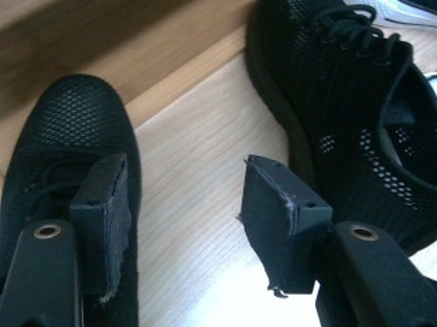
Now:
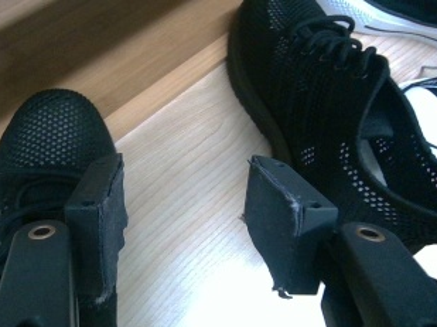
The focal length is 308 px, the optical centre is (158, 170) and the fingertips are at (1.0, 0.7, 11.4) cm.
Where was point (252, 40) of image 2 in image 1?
[271, 30]
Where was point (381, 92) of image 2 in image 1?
[404, 79]
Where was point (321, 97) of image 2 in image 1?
[343, 85]
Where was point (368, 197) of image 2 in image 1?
[389, 182]
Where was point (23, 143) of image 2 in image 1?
[48, 125]
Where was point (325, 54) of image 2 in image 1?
[348, 42]
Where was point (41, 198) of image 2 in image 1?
[67, 177]
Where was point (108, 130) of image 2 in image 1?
[128, 116]
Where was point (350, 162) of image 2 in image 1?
[371, 148]
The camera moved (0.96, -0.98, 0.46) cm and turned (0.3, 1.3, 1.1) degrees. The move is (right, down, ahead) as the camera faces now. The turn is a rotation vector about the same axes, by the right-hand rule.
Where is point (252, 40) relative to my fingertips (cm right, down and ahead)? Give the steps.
Same point in image 1: (271, 30)
Lens distortion: small
Without the rotation = (271, 30) rotated by (-0.3, -1.3, -1.1) degrees = (260, 31)
Shift in y = 31 − 40 = -9 px, too small to triangulate
Depth ≈ 26.9 cm
Right of the camera = (x − centre x) × depth / focal length = (252 − 158) × 26.9 / 308 = 8.2 cm
Down from the camera = (y − centre y) × depth / focal length = (40 − 170) × 26.9 / 308 = -11.4 cm
From the fingertips = (right, down, depth) − fingertips = (8.2, -11.4, 26.9) − (1.0, 0.7, 11.4) = (7.2, -12.1, 15.5) cm
Between the fingers? no
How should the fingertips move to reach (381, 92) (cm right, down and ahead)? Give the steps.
Same point in image 1: (404, 79)
Lens distortion: small
Without the rotation = (404, 79) rotated by (-0.3, -1.3, -1.1) degrees = (391, 78)
Shift in y = 78 − 92 = -14 px
Pixels from centre = 78 − 170 = -92 px
Depth = (focal length × move down − pixels from centre × move ahead) / shift = (308 × (-0.98) − (-92) × 0.46) / (-14) = (-301.84 − (-42.32)) / (-14) = -259.52 / (-14) = 18.5 cm
Right of the camera = (x − centre x) × depth / focal length = (381 − 158) × 18.5 / 308 = 13.4 cm
Down from the camera = (y − centre y) × depth / focal length = (92 − 170) × 18.5 / 308 = -4.7 cm
From the fingertips = (right, down, depth) − fingertips = (13.4, -4.7, 18.5) − (1.0, 0.7, 11.4) = (12.4, -5.4, 7.1) cm
Between the fingers? no
